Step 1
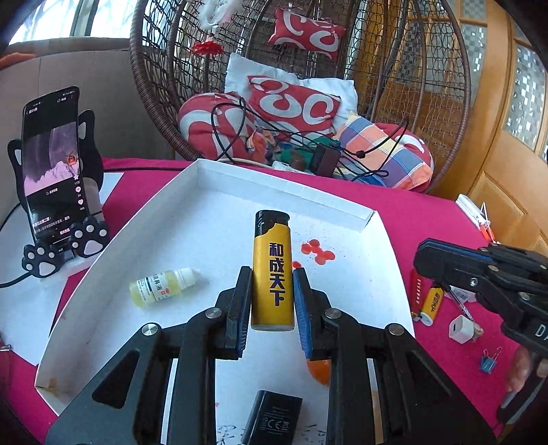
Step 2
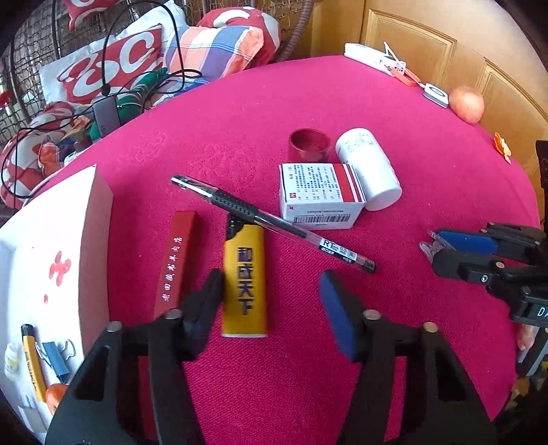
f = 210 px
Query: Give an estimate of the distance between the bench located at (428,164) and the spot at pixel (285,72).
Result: They're about 27.1 centimeters apart.
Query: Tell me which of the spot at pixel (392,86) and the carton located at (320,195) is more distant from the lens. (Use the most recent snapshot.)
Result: My answer is the spot at pixel (392,86).
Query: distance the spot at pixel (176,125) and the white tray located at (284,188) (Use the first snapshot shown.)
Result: My estimate is 26.5 centimeters.
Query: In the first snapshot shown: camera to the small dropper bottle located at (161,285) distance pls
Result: Looks like 13.9 centimeters.
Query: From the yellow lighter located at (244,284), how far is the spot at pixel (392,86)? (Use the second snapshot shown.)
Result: Looks like 43.0 centimeters.
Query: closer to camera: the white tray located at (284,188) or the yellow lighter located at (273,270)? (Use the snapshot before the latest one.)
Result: The yellow lighter is in front.
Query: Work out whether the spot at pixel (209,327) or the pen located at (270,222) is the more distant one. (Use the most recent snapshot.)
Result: The farther one is the pen located at (270,222).
